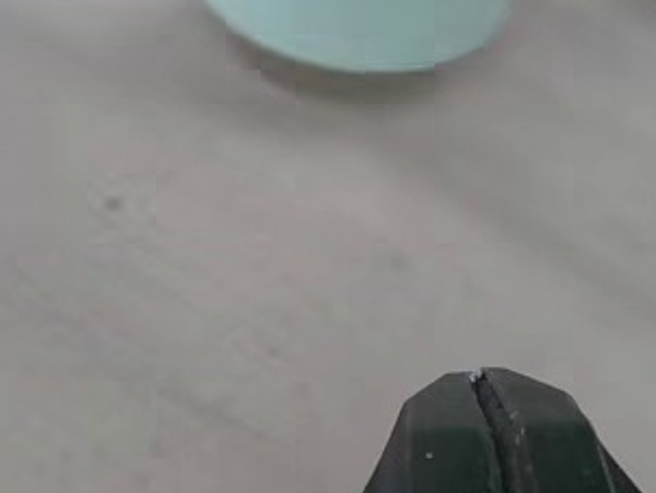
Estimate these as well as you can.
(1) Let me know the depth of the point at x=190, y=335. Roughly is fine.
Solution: 165 millimetres
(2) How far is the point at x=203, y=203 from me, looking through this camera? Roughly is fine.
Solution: 191 millimetres
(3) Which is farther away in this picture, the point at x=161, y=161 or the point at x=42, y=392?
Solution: The point at x=161, y=161
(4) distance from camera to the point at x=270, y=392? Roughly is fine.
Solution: 157 millimetres
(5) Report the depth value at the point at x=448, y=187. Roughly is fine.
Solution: 199 millimetres
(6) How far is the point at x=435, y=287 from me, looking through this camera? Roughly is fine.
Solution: 178 millimetres
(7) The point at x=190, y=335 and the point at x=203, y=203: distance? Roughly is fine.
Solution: 37 millimetres
